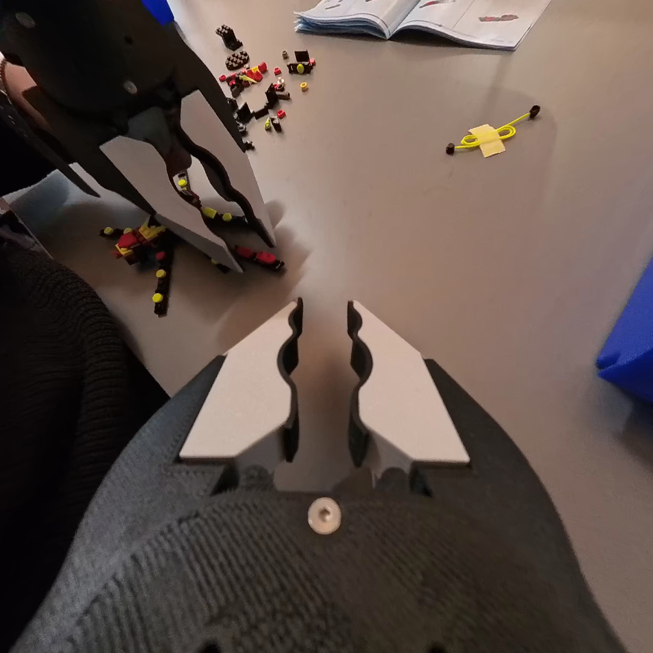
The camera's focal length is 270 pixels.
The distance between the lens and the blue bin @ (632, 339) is 12.2 centimetres.
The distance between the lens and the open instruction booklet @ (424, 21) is 27.4 centimetres.
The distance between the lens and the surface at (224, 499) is 5.2 centimetres.
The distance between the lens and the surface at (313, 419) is 17.1 centimetres.
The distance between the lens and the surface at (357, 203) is 22.6 centimetres.
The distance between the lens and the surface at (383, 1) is 30.1 centimetres.
